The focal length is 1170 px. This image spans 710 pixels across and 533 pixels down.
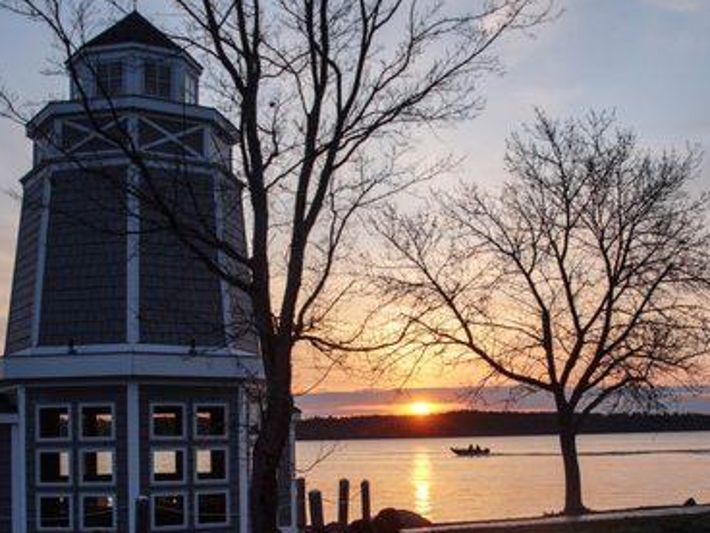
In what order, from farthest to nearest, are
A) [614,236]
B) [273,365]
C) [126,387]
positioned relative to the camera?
[614,236] → [126,387] → [273,365]

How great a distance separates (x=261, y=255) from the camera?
1736 cm

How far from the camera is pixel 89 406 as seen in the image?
999 inches

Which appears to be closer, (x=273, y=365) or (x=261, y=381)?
(x=273, y=365)

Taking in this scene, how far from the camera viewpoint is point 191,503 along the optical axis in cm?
2560

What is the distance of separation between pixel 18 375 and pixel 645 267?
60.7 ft

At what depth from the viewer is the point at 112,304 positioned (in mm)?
26285

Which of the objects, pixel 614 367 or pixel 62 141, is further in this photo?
pixel 614 367

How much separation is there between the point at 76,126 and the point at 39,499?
8.53m

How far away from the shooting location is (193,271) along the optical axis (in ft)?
88.5

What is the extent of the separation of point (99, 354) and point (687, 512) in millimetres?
18846

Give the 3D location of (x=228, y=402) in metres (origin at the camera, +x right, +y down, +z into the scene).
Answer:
(-2.81, 3.03, 26.24)

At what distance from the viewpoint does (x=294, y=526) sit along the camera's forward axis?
28.1 meters

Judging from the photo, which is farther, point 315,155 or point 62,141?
point 62,141

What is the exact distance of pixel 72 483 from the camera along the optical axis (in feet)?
82.7

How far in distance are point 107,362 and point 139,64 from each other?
776 centimetres

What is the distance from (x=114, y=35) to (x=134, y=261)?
6162 millimetres

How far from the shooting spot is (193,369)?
25.5 meters

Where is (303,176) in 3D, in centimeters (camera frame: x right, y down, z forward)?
(-77, -136, 1781)

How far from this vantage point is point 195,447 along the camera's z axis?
25718mm

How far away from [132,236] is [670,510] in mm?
19450

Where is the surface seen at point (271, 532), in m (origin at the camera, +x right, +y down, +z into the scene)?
(-1.20, 3.79, 16.75)

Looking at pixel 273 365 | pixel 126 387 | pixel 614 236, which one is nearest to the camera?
pixel 273 365
